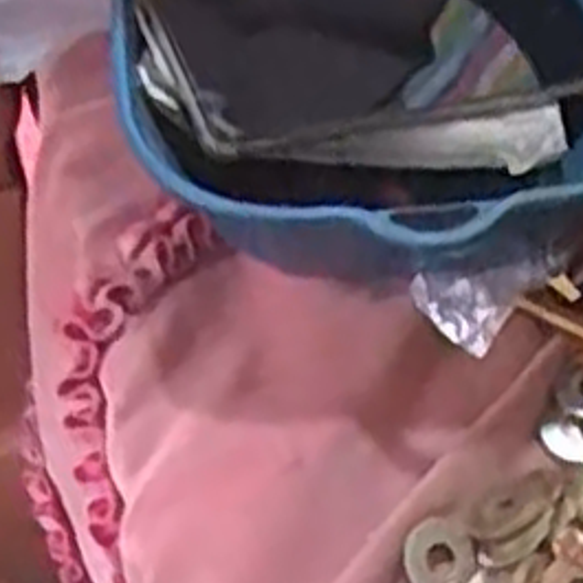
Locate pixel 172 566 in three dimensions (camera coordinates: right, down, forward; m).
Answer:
(-0.036, 0.085, 0.451)

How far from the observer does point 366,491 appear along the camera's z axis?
44.4cm

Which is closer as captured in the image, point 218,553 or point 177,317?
point 218,553

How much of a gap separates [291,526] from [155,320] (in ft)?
0.32

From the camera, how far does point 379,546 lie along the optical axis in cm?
43.5

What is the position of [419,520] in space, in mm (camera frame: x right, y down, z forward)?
(40, 70, 441)

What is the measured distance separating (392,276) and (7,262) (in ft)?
0.88

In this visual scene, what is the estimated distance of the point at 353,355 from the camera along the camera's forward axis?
471 millimetres

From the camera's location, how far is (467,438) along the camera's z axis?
0.45 m

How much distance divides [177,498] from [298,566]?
0.05m

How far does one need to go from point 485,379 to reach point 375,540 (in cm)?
7.3

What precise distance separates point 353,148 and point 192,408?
0.332 ft

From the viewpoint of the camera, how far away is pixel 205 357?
48.9 cm

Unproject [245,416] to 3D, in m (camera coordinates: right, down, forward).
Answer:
(-0.015, 0.041, 0.470)

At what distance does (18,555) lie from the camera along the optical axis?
832mm

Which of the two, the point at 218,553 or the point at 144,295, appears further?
the point at 144,295

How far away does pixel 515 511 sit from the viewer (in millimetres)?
437

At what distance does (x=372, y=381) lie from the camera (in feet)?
1.52

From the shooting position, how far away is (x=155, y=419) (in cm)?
47.8

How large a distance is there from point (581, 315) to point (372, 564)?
0.370ft
